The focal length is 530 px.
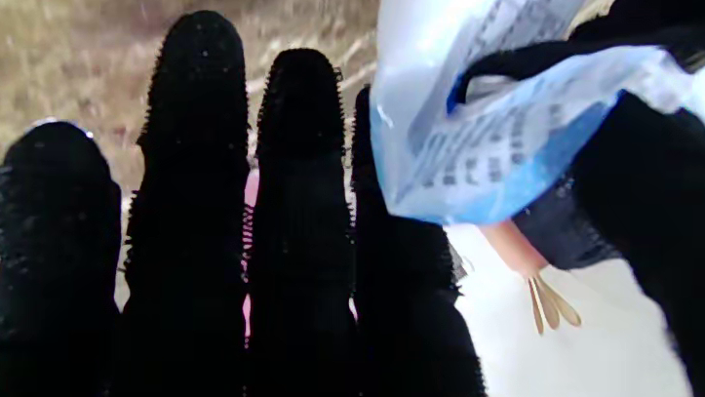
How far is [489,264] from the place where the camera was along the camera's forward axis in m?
0.779

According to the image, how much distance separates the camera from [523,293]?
2.514ft

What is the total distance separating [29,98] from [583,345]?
761mm

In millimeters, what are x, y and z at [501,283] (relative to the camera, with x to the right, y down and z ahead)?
(201, 114, 769)

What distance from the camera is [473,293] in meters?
0.754

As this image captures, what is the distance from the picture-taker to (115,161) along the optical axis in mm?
158

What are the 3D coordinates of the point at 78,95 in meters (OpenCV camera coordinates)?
(-0.068, -0.026, 0.125)

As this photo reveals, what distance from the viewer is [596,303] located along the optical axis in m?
0.777

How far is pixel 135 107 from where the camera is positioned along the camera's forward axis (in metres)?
0.142

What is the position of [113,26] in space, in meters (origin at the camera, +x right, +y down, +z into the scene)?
(-0.054, -0.039, 0.113)

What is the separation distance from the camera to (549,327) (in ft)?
2.458

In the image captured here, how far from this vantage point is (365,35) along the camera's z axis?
0.178 metres

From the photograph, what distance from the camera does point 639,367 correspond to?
743 mm

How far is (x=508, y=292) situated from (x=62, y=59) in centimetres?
72.4
